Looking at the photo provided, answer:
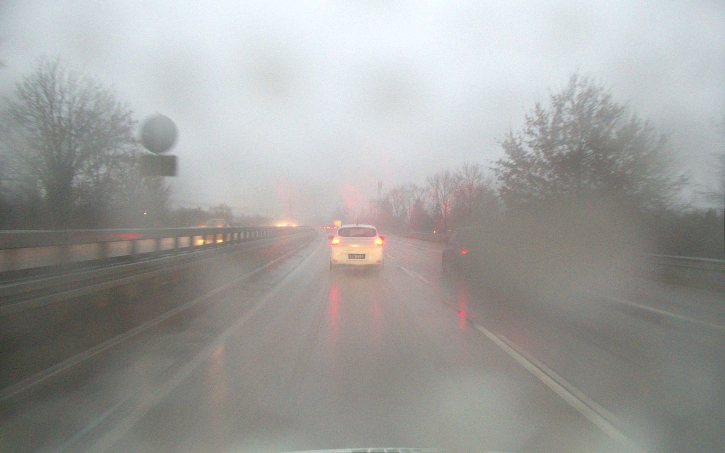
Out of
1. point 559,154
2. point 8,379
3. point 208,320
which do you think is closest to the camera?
point 8,379

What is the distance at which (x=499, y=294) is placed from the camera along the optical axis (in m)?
17.3

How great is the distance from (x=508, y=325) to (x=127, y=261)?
10602 mm

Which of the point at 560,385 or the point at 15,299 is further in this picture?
the point at 15,299

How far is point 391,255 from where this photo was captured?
717 inches

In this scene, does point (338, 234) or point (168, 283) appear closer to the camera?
point (168, 283)

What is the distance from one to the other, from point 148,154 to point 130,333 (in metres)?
5.34

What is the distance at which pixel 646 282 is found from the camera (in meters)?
17.2

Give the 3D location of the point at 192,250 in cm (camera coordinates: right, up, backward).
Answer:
(-432, -64, -1494)

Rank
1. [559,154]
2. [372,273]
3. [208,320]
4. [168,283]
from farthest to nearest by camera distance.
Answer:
[559,154], [372,273], [168,283], [208,320]

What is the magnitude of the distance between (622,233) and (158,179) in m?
28.1

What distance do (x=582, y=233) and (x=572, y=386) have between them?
126 feet

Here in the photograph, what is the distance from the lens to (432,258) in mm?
17444

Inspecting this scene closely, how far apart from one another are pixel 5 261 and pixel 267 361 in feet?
10.4

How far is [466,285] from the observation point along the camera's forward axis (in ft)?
57.0

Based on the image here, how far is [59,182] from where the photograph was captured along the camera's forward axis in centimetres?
4356

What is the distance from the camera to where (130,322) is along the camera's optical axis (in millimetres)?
8482

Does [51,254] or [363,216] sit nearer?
[51,254]

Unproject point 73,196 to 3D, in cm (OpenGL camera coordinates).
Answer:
(-2161, 182, -4463)

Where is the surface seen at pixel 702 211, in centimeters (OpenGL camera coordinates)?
(1378, 43, -2519)

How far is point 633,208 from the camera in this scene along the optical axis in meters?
32.5

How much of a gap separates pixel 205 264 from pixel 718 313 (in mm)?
11927

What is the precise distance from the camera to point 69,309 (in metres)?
9.44
